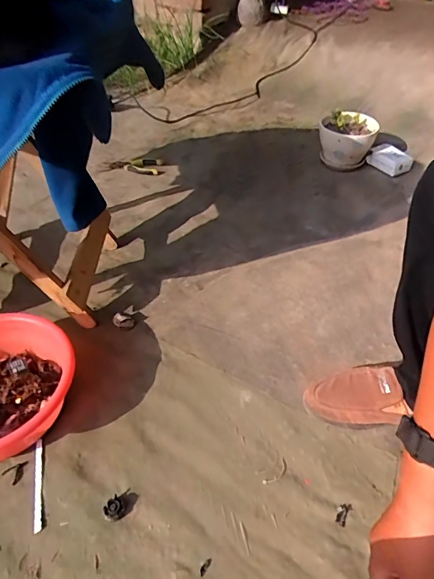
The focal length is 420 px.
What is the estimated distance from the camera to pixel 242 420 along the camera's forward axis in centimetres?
68.4

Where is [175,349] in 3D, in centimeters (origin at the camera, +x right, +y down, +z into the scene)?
(-7.7, 11.2, 78.7)

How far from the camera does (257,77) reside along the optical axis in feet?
5.718

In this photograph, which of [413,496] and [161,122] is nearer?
[413,496]

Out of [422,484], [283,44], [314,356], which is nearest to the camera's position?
[422,484]

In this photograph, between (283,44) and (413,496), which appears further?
(283,44)

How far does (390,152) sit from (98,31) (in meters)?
0.936

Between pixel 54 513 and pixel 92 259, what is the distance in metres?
0.459

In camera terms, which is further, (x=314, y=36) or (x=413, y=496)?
(x=314, y=36)

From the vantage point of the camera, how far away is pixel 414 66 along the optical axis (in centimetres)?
161.3

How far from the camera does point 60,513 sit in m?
0.584

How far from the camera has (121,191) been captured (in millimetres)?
1206

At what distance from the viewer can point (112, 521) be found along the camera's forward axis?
571 millimetres

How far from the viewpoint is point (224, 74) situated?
5.790 feet

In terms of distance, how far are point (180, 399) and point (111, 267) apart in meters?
0.385

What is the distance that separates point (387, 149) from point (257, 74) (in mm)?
782

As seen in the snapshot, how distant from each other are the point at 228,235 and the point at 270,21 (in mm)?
1388

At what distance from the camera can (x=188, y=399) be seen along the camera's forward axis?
716 millimetres

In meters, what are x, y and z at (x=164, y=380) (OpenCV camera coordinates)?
(-0.092, 0.159, 0.739)

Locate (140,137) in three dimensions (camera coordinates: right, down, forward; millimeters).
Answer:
(-261, -521, 1449)

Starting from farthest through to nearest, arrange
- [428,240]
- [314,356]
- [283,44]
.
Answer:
[283,44] → [314,356] → [428,240]

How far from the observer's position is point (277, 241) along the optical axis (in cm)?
106.4

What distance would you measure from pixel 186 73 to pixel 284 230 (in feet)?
3.956
